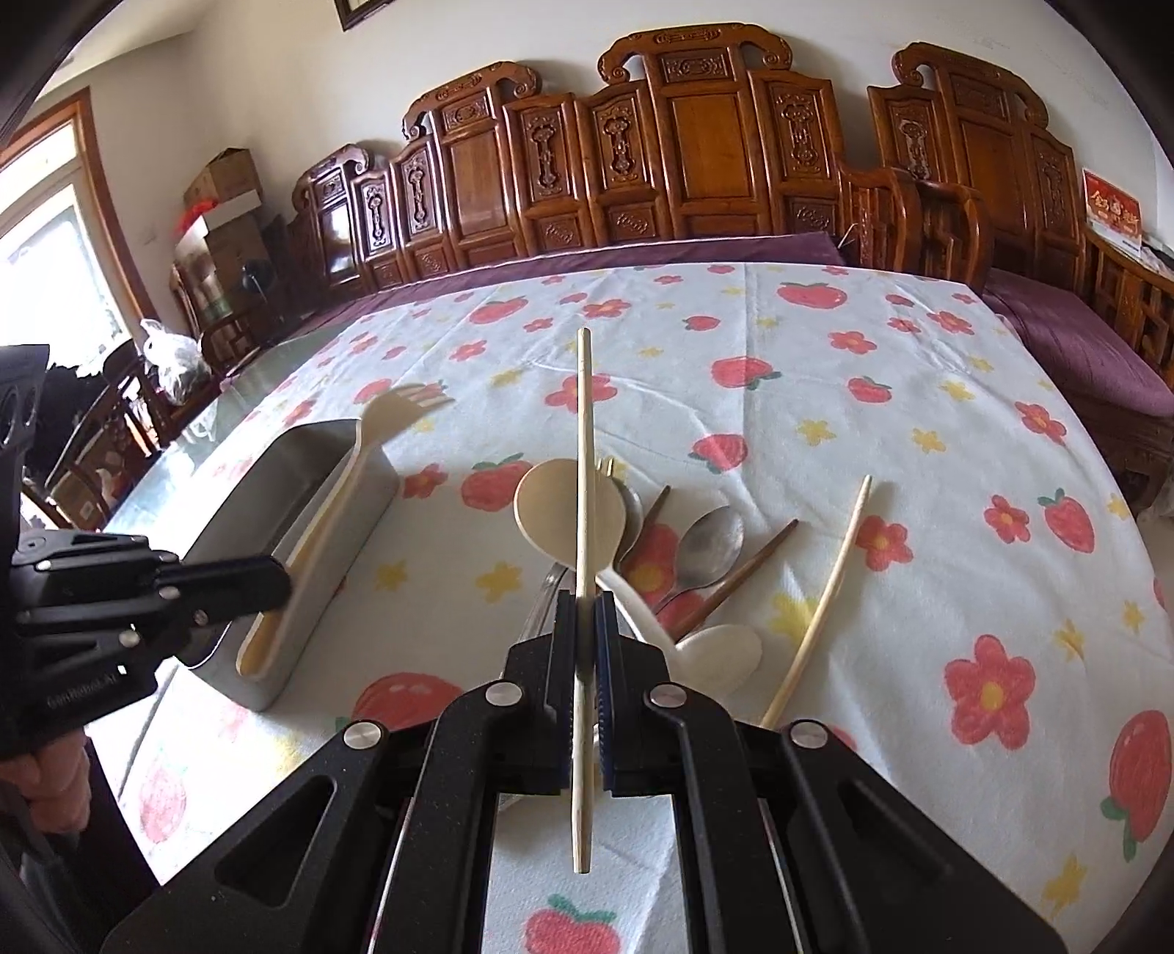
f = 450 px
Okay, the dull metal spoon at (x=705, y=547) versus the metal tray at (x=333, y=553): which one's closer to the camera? dull metal spoon
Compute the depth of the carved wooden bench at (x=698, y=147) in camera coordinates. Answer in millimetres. 880
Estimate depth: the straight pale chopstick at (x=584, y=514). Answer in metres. 0.138
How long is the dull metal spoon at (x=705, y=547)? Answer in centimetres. 5.8
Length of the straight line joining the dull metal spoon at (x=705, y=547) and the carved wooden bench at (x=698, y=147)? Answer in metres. 1.160
